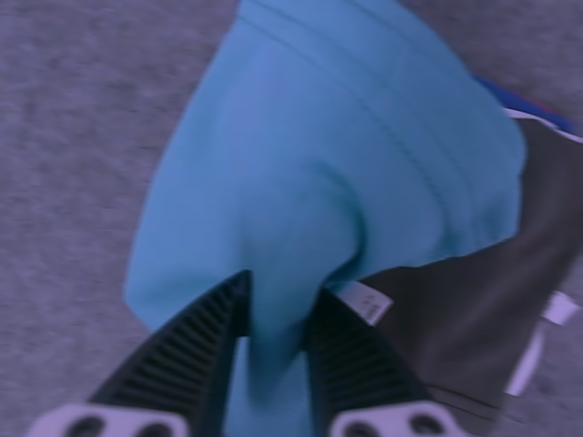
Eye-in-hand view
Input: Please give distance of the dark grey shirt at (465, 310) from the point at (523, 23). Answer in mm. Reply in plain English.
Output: They're about 201 mm apart.
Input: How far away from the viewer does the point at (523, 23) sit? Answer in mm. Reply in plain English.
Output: Around 279 mm.
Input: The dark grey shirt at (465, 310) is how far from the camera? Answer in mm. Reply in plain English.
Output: Roughly 219 mm.
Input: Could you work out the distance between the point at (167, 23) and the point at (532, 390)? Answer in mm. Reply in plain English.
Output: I'd say 360 mm.
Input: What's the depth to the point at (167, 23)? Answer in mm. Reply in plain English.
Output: 263 mm from the camera.
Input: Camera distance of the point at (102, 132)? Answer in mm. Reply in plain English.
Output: 265 mm, roughly.
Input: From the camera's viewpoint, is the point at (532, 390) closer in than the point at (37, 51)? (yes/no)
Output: No.
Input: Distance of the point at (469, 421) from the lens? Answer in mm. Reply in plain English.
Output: That's 224 mm.
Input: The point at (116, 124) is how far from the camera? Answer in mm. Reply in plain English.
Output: About 266 mm from the camera.
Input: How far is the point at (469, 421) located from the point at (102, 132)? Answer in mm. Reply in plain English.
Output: Roughly 278 mm.
